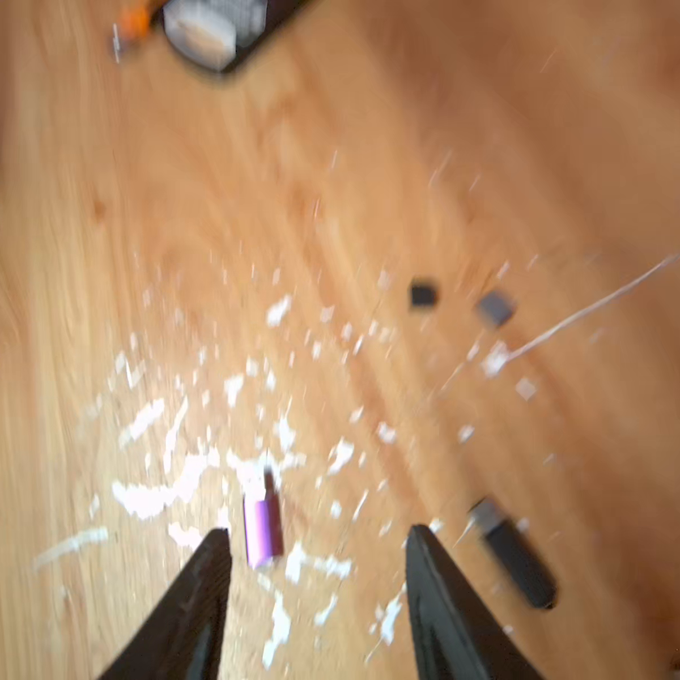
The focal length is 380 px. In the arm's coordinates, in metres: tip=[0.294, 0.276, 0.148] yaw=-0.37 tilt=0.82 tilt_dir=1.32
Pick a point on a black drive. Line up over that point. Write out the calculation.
Black drive: pixel (515, 560)
Where the gripper would land: (350, 512)
Gap right in the picture ~ 0.085 m
Gap up in the picture ~ -0.020 m
Picture right, in the arm's axes = (cos(yaw), sin(yaw)) = (cos(-0.37), sin(-0.37)) = (0.932, -0.362)
Picture up, in the arm's axes = (-sin(yaw), cos(yaw)) = (0.362, 0.932)
Move = gap right * picture right + gap up * picture up = 0.085 * (0.932, -0.362) + (-0.020) * (0.362, 0.932) = (0.072, -0.049) m
New position = tip + move = (0.294, 0.276) + (0.072, -0.049) = (0.366, 0.227) m
Length of the move = sqrt(0.072**2 + (-0.049)**2) = 0.087 m
Lined up before the move (within 0.02 m)? 0.087 >= 0.02, so no
